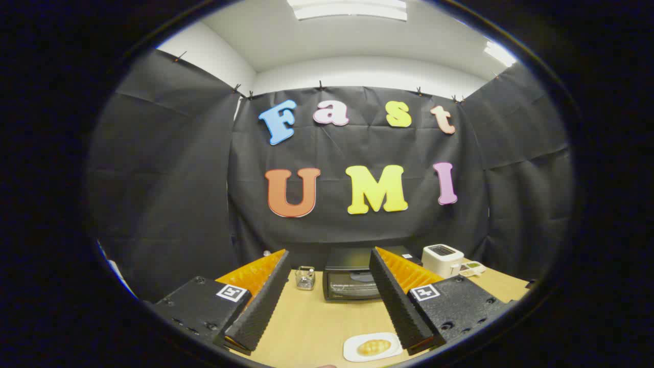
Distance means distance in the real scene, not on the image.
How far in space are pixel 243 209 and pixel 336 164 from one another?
24.11 inches

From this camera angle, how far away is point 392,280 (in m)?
0.086

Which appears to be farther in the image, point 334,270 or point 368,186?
point 368,186

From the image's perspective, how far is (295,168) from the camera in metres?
0.919

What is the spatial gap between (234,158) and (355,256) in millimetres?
896

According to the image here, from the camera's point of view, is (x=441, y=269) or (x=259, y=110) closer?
(x=441, y=269)

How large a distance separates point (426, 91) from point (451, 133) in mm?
555

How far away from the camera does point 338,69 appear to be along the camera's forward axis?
1135 mm

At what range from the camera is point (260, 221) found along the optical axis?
2.759 ft

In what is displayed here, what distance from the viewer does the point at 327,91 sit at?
1.035 meters

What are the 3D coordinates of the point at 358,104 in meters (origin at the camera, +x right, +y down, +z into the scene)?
(0.190, -0.673, 1.015)

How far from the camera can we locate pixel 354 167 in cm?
93.5

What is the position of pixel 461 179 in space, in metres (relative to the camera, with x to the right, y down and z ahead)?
(0.909, -0.061, 0.882)

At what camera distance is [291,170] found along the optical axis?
36.06 inches

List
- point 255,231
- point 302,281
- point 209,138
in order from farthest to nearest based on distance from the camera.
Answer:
point 255,231 → point 209,138 → point 302,281

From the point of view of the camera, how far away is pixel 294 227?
0.844 meters

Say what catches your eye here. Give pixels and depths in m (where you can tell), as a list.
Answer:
- black toaster oven (351, 283): 0.467 m
- white pop-up toaster (443, 259): 0.470 m
- light wooden table (312, 322)
- small glass jar (305, 277)
- small tray (472, 268)
- white plate (350, 351)

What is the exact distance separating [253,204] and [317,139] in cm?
57.9
